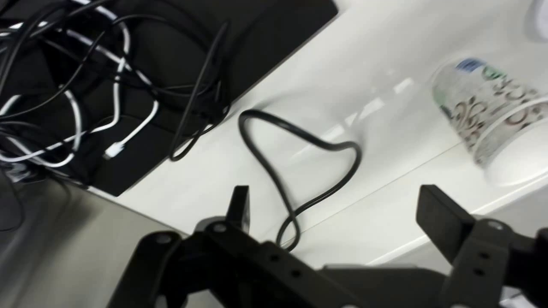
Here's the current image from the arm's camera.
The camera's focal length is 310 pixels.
### how far is the spot at pixel (344,211) from the spot at pixel (229,128) in real life
(in centimetres) Return JSON.
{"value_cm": 27.6}

### The spot at pixel (180,75) and the spot at pixel (383,24): distance, in centimetres? Return JSON.
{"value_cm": 20.6}

### Range to the spot at pixel (147,116), in centimetres? Return JSON.
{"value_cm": 32.9}

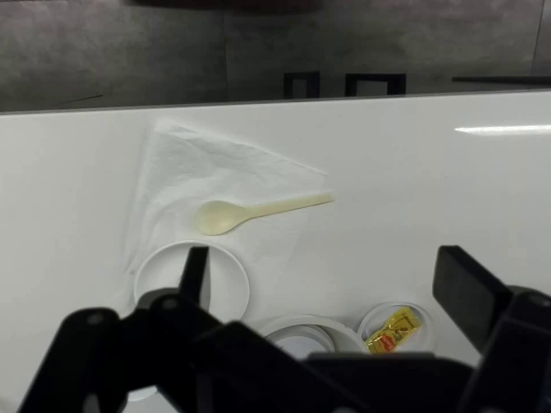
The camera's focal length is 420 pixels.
### how far is the spot at pixel (69,184) from the spot at pixel (50,257) in real life
(in centimetres) Return JSON.
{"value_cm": 8.3}

### The spot at pixel (271,229) and the white saucer at (231,280): distance, in centimetres? Return JSON.
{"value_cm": 7.1}

### Range to the white saucer at (231,280), in centimetres? Return JSON.
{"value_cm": 44.8}

